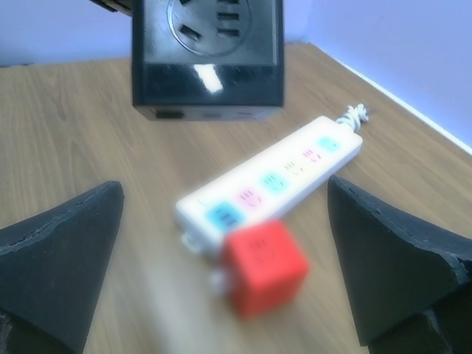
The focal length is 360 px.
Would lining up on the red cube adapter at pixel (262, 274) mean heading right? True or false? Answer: true
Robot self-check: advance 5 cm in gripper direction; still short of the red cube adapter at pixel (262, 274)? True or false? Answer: false
